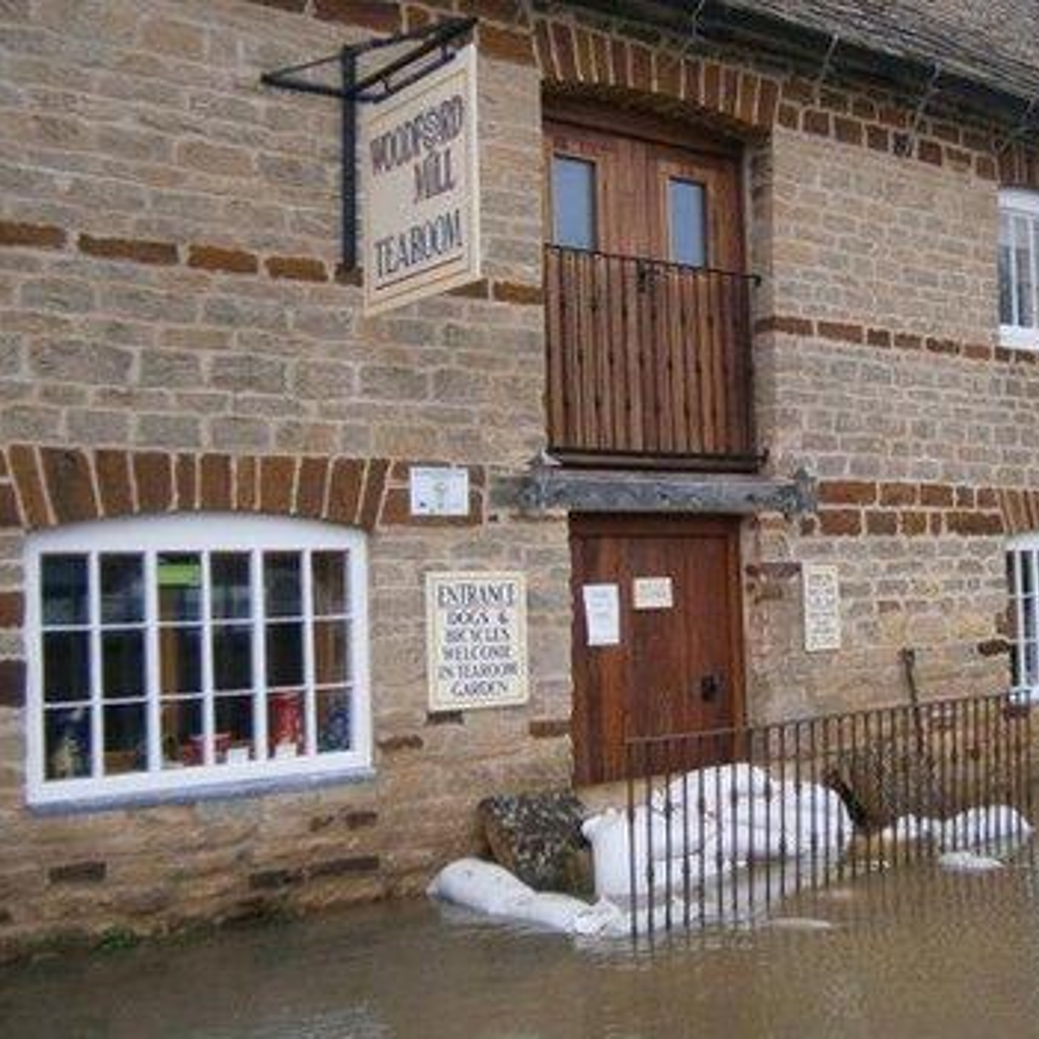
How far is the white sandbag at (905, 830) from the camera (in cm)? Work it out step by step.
Opposite edges: (877, 833), (938, 830)
Real size ≈ 35.8 cm
Size in pixels = √((938 - 877)² + (833 - 830)²) = 61 px
Focal length ≈ 1530 px
Distance from the camera = focal length · real size / size in pixels = 1530 · 35.8 / 61 = 897.9 cm
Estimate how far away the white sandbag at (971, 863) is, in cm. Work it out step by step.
Opposite edges: (938, 859), (1005, 866)
Real size ≈ 37.7 cm
Size in pixels = √((1005 - 938)² + (866 - 859)²) = 67 px
Distance from the camera = focal length · real size / size in pixels = 1530 · 37.7 / 67 = 860.9 cm
